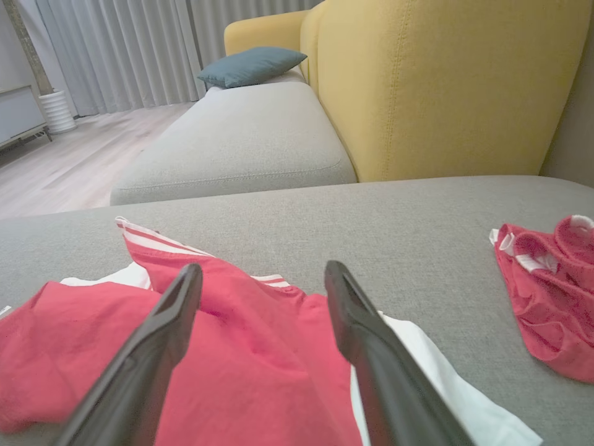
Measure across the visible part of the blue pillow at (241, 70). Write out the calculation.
Physical size: about 53.4 cm
Opposite edges: (205, 82), (299, 52)
Apparent size = sqrt((299 - 205)^2 + (82 - 52)^2) = 99 px
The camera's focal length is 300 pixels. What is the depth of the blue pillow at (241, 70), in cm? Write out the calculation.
Distance = focal length * physical size / apparent size = 300 * 53.4 / 99 = 161.8 cm
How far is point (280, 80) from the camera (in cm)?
160.7
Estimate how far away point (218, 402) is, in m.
0.154
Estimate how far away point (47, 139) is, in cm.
297.0
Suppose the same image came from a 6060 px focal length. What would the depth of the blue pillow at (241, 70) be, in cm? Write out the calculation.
Distance = focal length * physical size / apparent size = 6060 * 53.4 / 99 = 3268.7 cm
